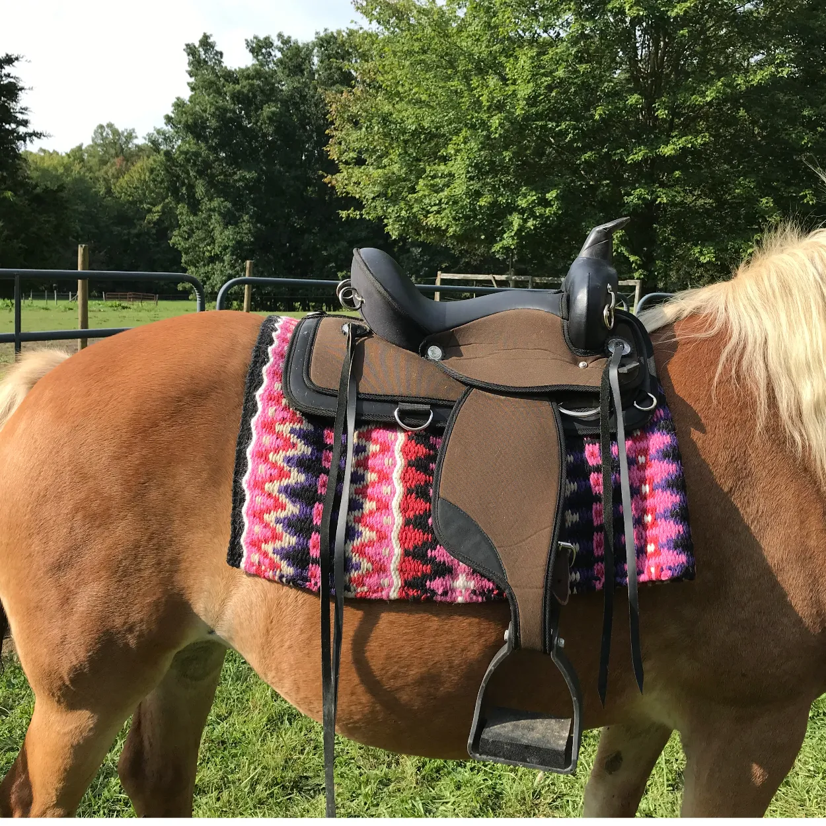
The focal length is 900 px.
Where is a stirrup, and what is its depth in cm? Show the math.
Location: (528, 725)
Edge pixels: (476, 758), (578, 689)
Size in the image = √((578 − 476)² + (758 − 689)²) = 123 px
Physical size ≈ 20.5 cm
Depth = focal length × physical size / size in the image = 900 × 20.5 / 123 = 150.0 cm
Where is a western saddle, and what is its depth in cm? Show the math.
Location: (474, 470)
Edge pixels: (466, 300), (532, 767)
Size in the image = √((532 − 466)² + (767 − 300)²) = 472 px
Physical size ≈ 81.1 cm
Depth = focal length × physical size / size in the image = 900 × 81.1 / 472 = 154.6 cm
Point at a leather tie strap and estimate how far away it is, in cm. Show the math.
Location: (339, 555)
Edge pixels: (329, 816), (349, 324)
Size in the image = √((349 − 329)² + (816 − 324)²) = 492 px
Physical size ≈ 81.4 cm
Depth = focal length × physical size / size in the image = 900 × 81.4 / 492 = 148.9 cm
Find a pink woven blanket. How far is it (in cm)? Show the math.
Location: (406, 501)
Edge pixels: (234, 484), (690, 530)
Size in the image = √((690 − 234)² + (530 − 484)²) = 458 px
Physical size ≈ 76.6 cm
Depth = focal length × physical size / size in the image = 900 × 76.6 / 458 = 150.5 cm
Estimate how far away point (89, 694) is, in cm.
156.1
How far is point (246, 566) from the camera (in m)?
1.499
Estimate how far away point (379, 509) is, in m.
1.502
